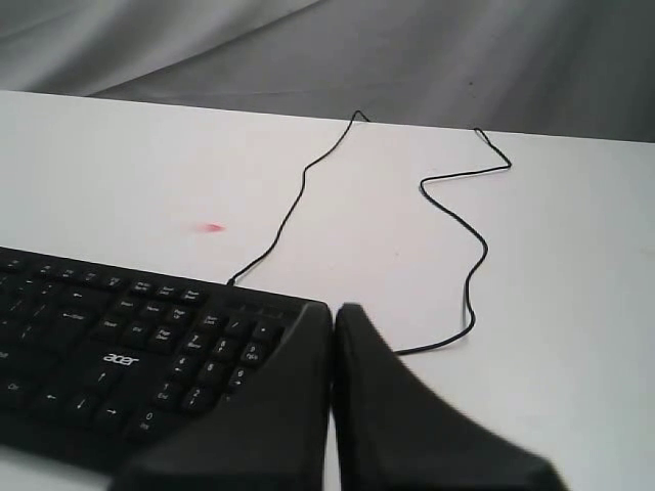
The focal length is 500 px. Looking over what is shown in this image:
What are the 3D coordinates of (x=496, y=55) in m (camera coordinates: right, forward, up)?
(0.371, 1.112, 0.370)

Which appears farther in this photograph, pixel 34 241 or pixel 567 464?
pixel 34 241

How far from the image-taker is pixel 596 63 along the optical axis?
109.1 centimetres

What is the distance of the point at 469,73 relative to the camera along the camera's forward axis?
3.739ft

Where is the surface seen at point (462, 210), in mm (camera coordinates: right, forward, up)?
(134, 504, 15)

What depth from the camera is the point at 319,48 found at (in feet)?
3.808

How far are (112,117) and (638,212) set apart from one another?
2.133 ft

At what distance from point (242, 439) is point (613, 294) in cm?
41.9

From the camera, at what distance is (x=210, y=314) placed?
1.121ft

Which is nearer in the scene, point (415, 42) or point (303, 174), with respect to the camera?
point (303, 174)

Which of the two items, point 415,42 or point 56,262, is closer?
point 56,262

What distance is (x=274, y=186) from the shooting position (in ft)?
1.775

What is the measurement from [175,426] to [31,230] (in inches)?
11.42

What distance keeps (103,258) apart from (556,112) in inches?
41.60

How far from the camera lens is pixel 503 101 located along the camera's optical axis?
45.83 inches

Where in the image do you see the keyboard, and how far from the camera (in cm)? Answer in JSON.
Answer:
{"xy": [134, 343], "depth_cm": 32.1}

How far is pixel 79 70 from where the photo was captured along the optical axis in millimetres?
1263

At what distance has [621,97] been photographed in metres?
1.121
